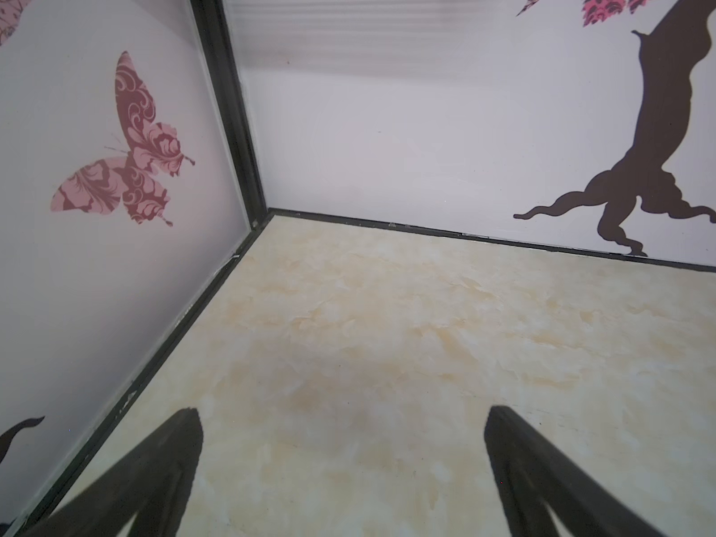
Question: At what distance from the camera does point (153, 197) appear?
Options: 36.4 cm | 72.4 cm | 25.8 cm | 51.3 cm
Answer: 36.4 cm

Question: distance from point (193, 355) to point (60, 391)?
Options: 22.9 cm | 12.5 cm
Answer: 12.5 cm

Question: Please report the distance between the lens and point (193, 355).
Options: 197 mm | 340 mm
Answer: 340 mm

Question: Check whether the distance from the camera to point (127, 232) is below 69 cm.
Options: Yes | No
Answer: Yes

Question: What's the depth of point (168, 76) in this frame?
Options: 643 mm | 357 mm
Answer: 357 mm

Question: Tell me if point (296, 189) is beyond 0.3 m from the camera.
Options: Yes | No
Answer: Yes

